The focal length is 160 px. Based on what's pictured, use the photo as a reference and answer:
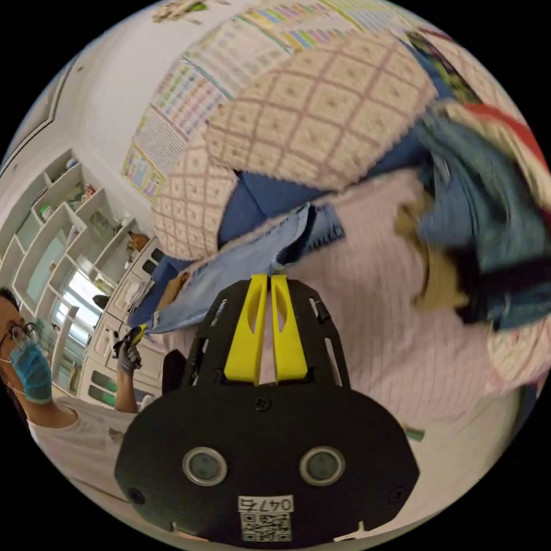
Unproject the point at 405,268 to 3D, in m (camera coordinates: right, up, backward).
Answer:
(0.229, 0.014, -0.238)

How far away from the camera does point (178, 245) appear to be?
3.092 feet

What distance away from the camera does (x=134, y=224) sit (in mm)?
1296

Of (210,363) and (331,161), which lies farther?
(331,161)

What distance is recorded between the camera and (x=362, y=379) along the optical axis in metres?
0.19

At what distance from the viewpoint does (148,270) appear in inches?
51.54

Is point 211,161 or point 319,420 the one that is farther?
point 211,161

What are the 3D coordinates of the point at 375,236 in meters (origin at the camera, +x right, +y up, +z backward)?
(0.218, 0.085, -0.314)

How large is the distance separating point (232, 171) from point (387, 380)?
0.81 metres

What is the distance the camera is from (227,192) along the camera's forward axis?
0.64 m

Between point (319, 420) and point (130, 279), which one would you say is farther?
point (130, 279)

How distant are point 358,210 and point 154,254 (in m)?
1.74

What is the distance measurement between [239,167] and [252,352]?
0.69 meters

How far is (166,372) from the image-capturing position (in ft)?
1.62

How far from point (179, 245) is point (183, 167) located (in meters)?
0.48

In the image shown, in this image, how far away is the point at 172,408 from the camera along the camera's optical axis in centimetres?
3.8

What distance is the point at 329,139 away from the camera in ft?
1.19

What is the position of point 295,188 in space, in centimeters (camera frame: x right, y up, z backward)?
(6.8, 29.3, -50.8)

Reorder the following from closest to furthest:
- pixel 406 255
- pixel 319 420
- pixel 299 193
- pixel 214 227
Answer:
pixel 319 420
pixel 406 255
pixel 299 193
pixel 214 227

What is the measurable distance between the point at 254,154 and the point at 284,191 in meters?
0.18

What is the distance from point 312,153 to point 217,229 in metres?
0.54

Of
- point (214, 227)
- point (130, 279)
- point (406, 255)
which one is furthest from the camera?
point (130, 279)

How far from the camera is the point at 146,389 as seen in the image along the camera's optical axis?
1.06 m
